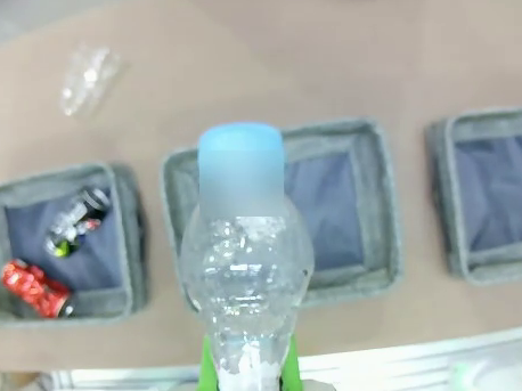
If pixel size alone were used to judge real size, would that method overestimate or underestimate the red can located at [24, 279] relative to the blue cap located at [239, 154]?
underestimate
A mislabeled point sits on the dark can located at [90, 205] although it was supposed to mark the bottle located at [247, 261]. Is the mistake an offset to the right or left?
left
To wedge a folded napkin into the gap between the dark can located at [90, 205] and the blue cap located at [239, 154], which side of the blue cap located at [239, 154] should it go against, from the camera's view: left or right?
left
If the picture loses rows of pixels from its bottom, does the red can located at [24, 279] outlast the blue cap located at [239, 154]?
no
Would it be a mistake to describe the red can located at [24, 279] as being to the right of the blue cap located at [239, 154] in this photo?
yes
